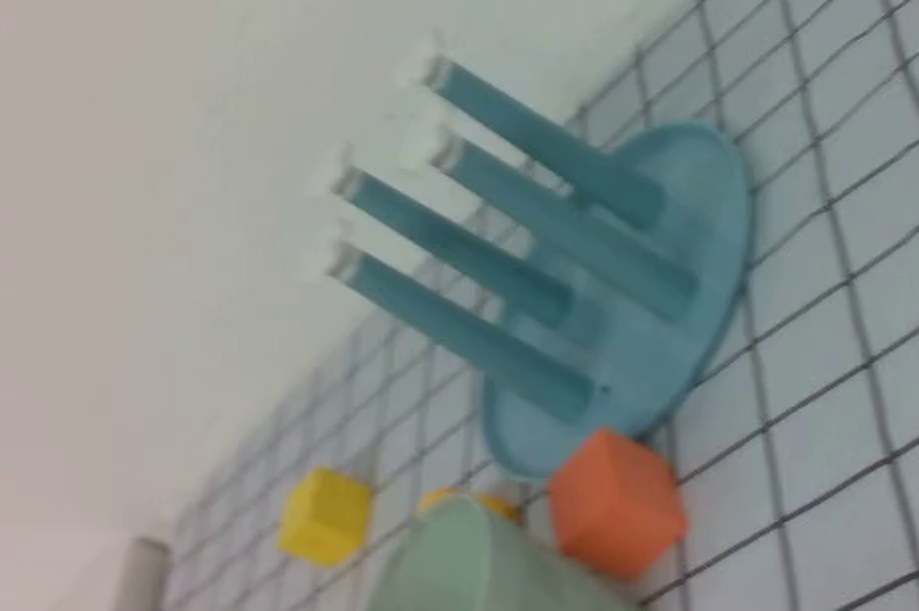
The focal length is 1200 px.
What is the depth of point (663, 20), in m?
0.62
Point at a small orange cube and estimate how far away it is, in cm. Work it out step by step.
Position in the image: (618, 502)
Endpoints: (567, 460), (664, 557)
Size in pixels = √((664 - 567)² + (557 - 460)²) = 137 px
True size ≈ 4.8 cm
Depth = focal length × true size / size in pixels = 1200 × 4.8 / 137 = 42.0 cm
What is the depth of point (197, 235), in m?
0.73
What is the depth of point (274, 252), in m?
0.74
